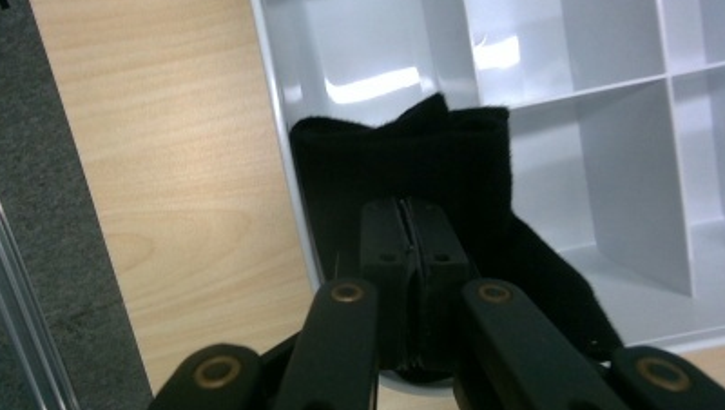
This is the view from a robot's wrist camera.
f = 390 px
1. How far is the spot at [653, 278] from where the picture was taken? No need to be exact.
Approx. 154 mm.
2. Compared with the spot at [394, 153], is the spot at [118, 156] farther from the camera? Answer yes or no.
Yes.
3. What distance separates the spot at [55, 283] from the camera? No need to be exact.
Approx. 849 mm.
4. From the camera, how far is the spot at [566, 383]? No need to be exact.
Approx. 50 mm.
5. what depth is the spot at [225, 58] at
No need to be exact.
Approx. 177 mm.
6. What depth does the camera see the spot at [125, 298] at? No need to be exact.
Approx. 189 mm.
7. how far between the spot at [225, 58] and the spot at [653, 278]
No need to be exact.
Approx. 202 mm.
